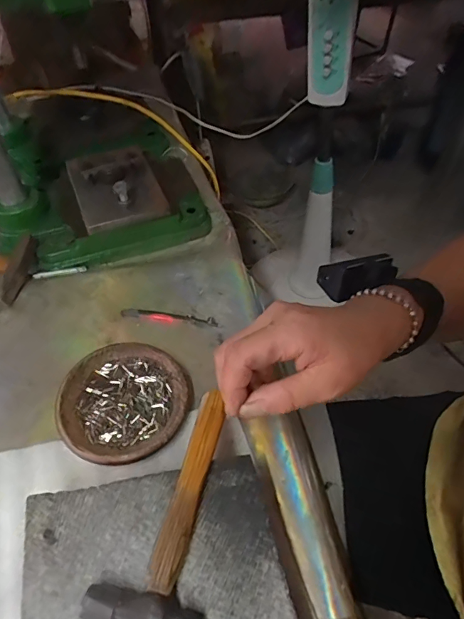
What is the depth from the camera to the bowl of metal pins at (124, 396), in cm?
38.1
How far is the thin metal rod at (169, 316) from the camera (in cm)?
44.7
